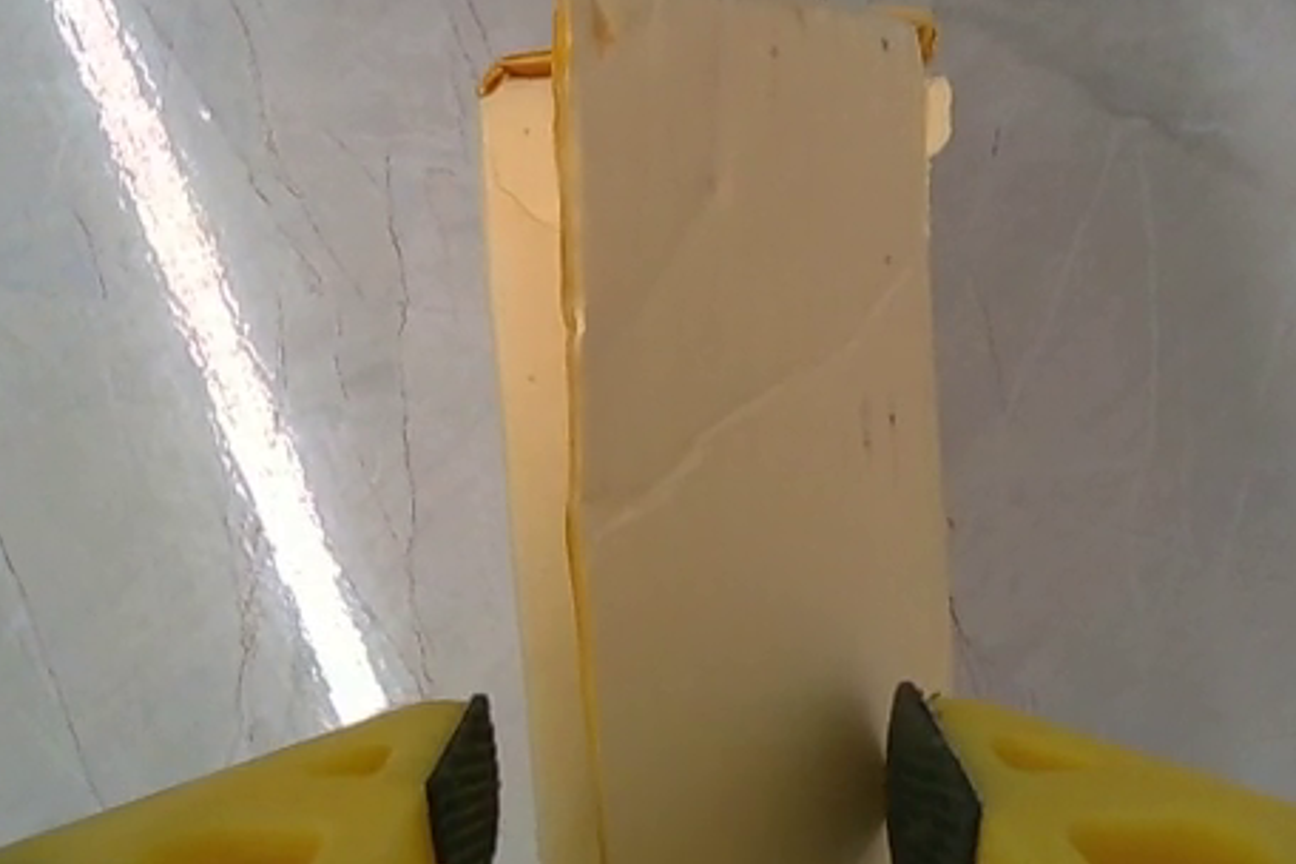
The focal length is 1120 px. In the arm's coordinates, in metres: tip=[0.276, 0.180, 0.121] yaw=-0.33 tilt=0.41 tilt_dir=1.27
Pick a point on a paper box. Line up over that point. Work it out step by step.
Paper box: pixel (746, 507)
Going straight down, the gripper lands at: (692, 760)
Error right in the picture ≈ 0.004 m
Error up in the picture ≈ 0.022 m
Picture right, in the arm's axes = (cos(yaw), sin(yaw)) = (cos(-0.33), sin(-0.33)) = (0.946, -0.324)
Picture up, in the arm's axes = (-sin(yaw), cos(yaw)) = (0.324, 0.946)
Move = error right * picture right + error up * picture up = 0.004 * (0.946, -0.324) + 0.022 * (0.324, 0.946) = (0.011, 0.020) m
Target = tip + move = (0.276, 0.180) + (0.011, 0.020) = (0.287, 0.200) m
Distance to move = sqrt(0.011^2 + 0.020^2) = 0.023 m
Lined up before moving (within 0.02 m)? 0.023 >= 0.02, so no
